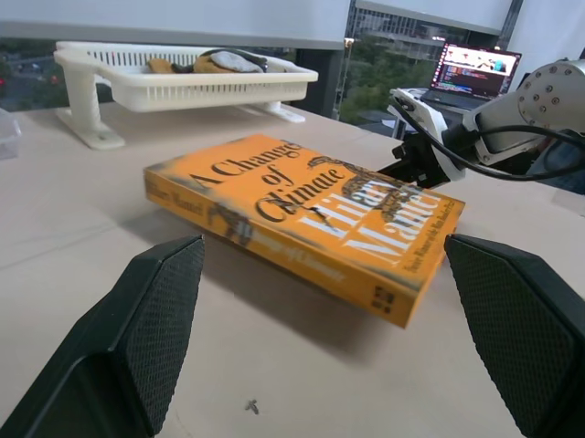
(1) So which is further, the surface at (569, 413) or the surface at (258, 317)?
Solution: the surface at (258, 317)
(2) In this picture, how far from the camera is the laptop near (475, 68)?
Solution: 53.4 in
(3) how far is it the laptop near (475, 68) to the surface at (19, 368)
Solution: 62.1 in
